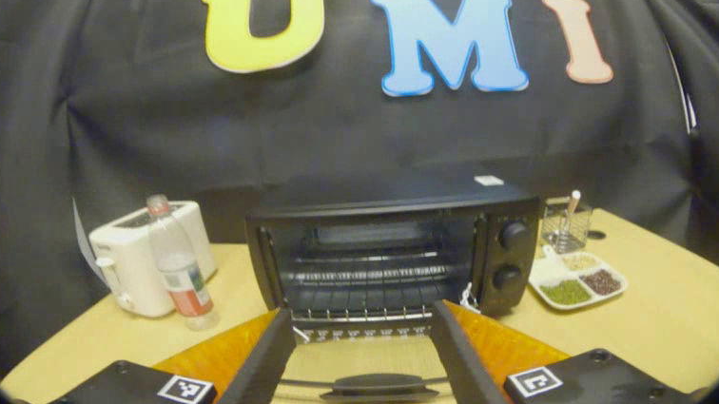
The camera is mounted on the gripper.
**Which one is deeper in the image, pixel (93, 240) or pixel (395, 87)?
a: pixel (395, 87) b: pixel (93, 240)**
a: pixel (395, 87)

**Where along the depth axis is pixel (154, 163), counting from the camera?
a: 66.5cm b: 33.8cm c: 17.2cm**
a: 66.5cm

**Need depth of pixel (272, 162) from the camera.
a: 68.8cm b: 33.1cm c: 15.9cm d: 7.7cm**
a: 68.8cm

**distance camera pixel (265, 160)
a: 6.8cm b: 14.8cm c: 68.6cm d: 31.8cm**
c: 68.6cm

**Please verify whether the lens is less than 50cm from pixel (283, 131).
a: Yes b: No**
b: No

**Between pixel (154, 163) and pixel (93, 240), what's the distance?
a: 13.3cm b: 26.7cm c: 18.9cm d: 37.7cm**
d: 37.7cm

